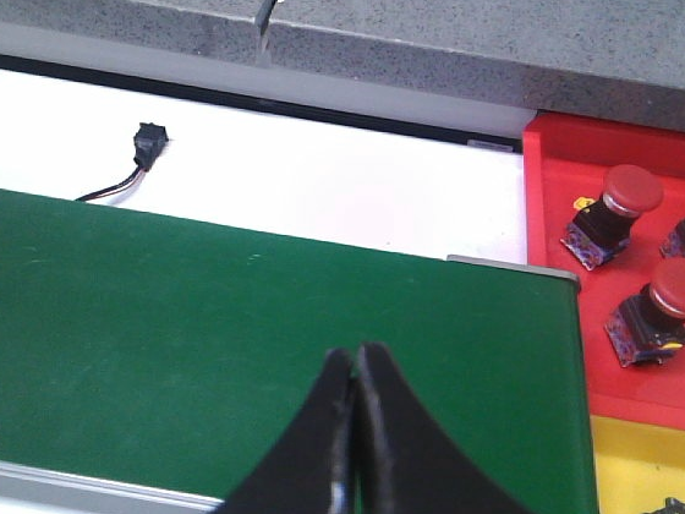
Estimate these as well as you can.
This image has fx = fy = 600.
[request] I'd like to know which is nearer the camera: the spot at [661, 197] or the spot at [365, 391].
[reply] the spot at [365, 391]
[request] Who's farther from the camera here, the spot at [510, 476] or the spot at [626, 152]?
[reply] the spot at [626, 152]
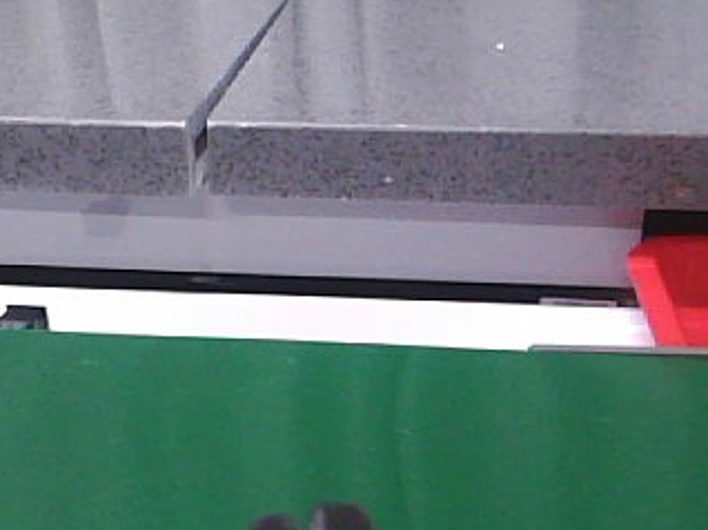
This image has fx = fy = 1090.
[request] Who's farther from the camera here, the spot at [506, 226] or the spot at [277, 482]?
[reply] the spot at [506, 226]
